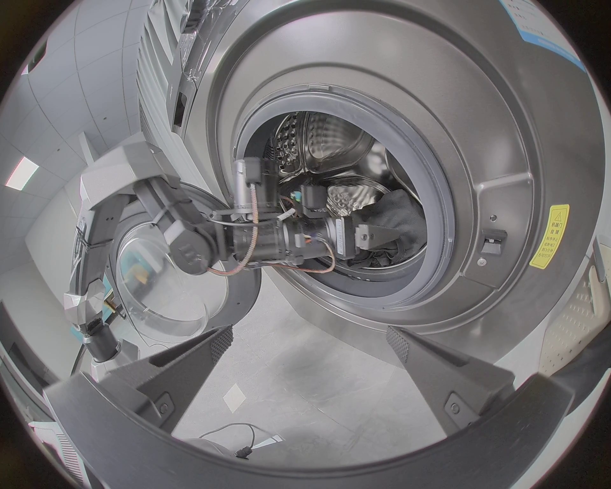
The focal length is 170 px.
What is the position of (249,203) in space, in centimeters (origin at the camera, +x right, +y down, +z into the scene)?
(-6.3, -4.6, 17.8)

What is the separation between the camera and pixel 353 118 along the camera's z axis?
0.098 metres

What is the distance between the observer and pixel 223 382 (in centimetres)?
50.9

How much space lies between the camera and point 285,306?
74.8cm

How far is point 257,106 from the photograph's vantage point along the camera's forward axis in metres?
0.139

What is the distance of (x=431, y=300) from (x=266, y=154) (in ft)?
1.038

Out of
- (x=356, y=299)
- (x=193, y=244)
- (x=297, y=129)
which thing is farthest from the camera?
(x=297, y=129)

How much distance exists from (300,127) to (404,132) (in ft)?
1.487

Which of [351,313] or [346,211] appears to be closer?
[351,313]

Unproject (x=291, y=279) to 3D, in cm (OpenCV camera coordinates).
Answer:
(-3.7, 8.8, 40.9)

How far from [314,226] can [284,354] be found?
1.842 ft

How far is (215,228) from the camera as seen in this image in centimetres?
18.1

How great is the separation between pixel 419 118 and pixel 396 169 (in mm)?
316

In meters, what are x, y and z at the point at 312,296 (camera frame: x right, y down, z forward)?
(0.016, 0.125, 0.385)

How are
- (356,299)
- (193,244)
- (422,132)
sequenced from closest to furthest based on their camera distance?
(422,132) < (193,244) < (356,299)

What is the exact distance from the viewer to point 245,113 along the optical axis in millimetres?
160

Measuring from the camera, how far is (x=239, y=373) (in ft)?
1.735

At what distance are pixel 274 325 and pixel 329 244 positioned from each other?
614 mm

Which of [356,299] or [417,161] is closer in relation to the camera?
[417,161]

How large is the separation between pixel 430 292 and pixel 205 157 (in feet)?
1.410

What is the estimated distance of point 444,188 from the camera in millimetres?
90

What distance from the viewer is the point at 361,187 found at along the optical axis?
0.439 m

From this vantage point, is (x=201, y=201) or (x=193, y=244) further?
(x=201, y=201)
